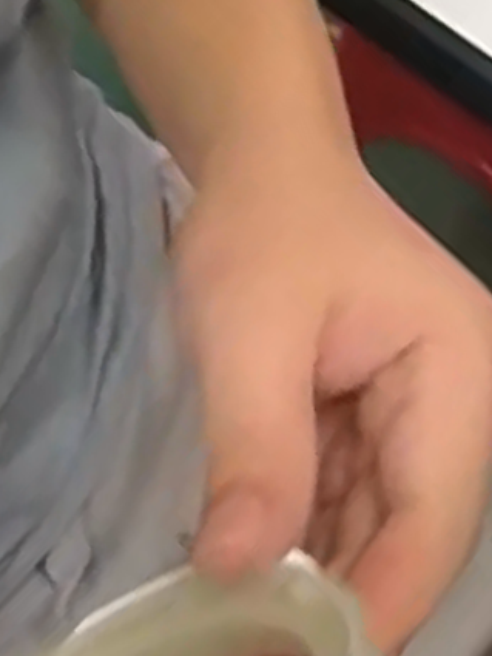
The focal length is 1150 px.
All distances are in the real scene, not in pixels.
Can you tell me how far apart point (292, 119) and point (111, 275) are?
0.719ft

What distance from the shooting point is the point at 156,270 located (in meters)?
0.51

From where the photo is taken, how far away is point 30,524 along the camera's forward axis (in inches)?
18.35

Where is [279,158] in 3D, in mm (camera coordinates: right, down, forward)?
(8, -42, 286)

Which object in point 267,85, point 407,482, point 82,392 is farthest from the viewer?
point 82,392

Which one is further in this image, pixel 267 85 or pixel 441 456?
pixel 267 85

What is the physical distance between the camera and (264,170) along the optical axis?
0.925ft

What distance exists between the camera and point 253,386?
0.25m

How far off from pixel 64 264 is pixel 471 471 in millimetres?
243

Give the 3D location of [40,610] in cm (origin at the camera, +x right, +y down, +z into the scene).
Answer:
(-8.0, 10.9, 47.4)

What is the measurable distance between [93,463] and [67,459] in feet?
0.04

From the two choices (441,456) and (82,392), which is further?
(82,392)

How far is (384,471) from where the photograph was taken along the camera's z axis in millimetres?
238

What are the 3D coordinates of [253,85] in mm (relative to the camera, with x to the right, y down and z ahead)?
(2, -64, 301)

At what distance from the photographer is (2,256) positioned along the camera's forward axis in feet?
1.29

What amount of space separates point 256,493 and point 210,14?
0.506 feet

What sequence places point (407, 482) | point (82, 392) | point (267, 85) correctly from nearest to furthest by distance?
1. point (407, 482)
2. point (267, 85)
3. point (82, 392)

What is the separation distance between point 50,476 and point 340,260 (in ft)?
0.78

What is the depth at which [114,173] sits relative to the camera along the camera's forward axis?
53.8cm

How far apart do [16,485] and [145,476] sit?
0.06 metres

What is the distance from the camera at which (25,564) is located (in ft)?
1.55

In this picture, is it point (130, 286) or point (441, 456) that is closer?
point (441, 456)

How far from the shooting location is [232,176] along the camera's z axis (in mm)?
282
